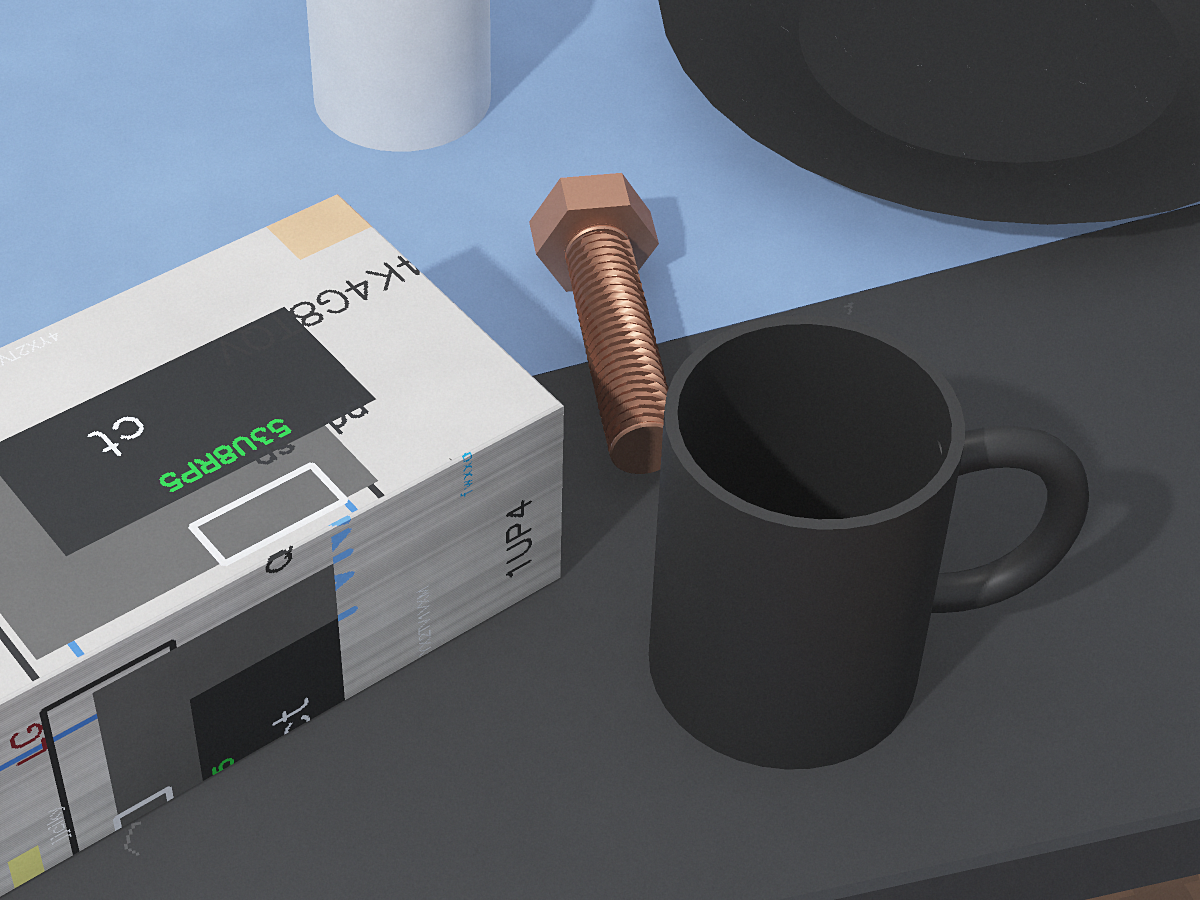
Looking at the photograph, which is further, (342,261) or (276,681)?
(342,261)

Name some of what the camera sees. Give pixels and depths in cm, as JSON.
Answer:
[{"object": "mug", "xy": [821, 596], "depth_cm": 52.9}]

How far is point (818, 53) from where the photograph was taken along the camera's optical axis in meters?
0.769

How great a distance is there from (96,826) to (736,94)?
0.313 metres

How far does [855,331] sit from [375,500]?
11.9 centimetres

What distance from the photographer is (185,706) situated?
54.5 cm

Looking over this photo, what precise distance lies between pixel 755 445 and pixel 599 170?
0.569 feet

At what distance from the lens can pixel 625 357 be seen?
0.638 metres

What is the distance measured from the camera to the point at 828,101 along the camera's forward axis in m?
0.750

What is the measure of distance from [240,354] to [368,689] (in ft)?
0.292

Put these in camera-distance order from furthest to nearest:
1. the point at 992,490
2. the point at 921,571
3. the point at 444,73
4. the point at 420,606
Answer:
1. the point at 444,73
2. the point at 992,490
3. the point at 420,606
4. the point at 921,571

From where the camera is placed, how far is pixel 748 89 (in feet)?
2.422

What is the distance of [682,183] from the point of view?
72.8 cm

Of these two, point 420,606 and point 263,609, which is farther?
point 420,606

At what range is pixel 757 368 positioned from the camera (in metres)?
0.565

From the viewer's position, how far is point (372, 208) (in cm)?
71.6

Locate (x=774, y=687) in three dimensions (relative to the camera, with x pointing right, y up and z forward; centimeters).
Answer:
(4.1, -5.6, 55.3)

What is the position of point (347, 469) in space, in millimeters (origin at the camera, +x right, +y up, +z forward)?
(-59, -5, 552)
